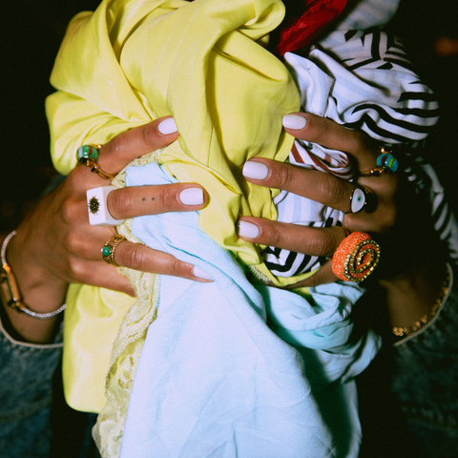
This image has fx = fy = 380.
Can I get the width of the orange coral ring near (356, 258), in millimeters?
approx. 31mm
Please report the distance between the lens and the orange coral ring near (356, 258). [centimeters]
approx. 22.9cm
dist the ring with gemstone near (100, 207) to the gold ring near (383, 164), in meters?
approx. 0.178m
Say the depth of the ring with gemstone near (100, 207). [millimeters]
approx. 232mm
